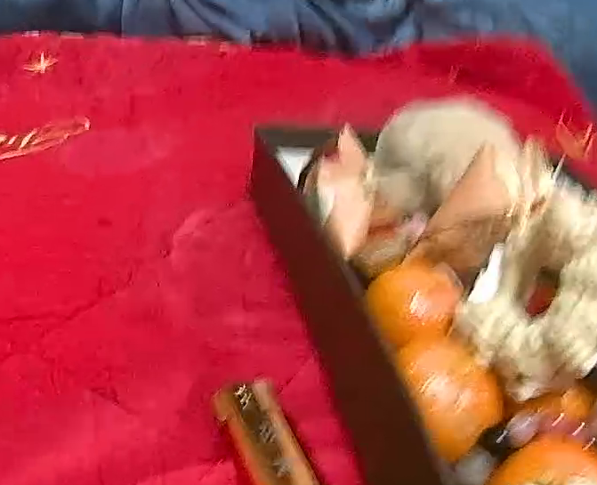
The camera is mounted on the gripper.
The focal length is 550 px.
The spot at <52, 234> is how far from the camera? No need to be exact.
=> About 232 mm.
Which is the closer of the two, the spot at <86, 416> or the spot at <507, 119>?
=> The spot at <86, 416>.
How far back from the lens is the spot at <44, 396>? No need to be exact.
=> About 152 mm.
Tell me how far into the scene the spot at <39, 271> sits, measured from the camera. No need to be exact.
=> About 206 mm.
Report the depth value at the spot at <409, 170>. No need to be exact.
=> About 251 mm.
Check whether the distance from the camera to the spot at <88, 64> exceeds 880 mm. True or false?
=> False.
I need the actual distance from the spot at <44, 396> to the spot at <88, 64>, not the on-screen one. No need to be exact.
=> About 382 mm.
